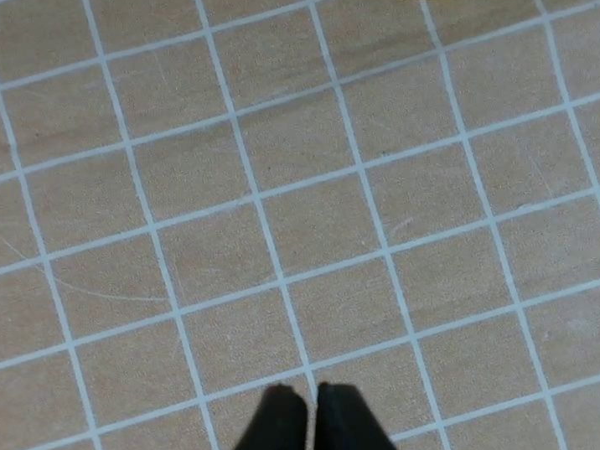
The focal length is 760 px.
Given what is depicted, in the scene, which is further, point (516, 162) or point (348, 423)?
point (516, 162)

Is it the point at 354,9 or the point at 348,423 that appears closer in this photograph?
the point at 348,423

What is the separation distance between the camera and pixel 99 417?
32.3cm

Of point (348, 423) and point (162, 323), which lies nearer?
point (348, 423)

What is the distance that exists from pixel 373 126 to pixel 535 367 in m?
0.127

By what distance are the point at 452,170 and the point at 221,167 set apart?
102mm

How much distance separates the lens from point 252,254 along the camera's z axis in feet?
1.083

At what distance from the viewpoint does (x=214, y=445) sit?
32.3cm

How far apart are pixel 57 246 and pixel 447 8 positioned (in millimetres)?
202

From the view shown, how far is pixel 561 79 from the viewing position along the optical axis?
0.340 m

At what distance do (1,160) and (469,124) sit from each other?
207mm

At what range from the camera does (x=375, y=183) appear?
0.334 m

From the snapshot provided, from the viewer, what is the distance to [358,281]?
329 millimetres

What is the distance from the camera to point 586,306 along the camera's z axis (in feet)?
1.083

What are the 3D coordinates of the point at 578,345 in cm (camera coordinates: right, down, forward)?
(12.1, 5.2, 32.8)

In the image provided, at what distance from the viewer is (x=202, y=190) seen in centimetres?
33.2

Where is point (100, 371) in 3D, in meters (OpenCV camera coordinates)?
(-0.086, 0.064, 0.325)

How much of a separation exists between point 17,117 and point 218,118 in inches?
3.48

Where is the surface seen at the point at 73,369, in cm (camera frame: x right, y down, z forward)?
(-9.8, 6.2, 32.5)

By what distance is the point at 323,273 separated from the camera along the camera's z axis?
330 mm

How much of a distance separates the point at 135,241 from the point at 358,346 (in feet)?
0.353
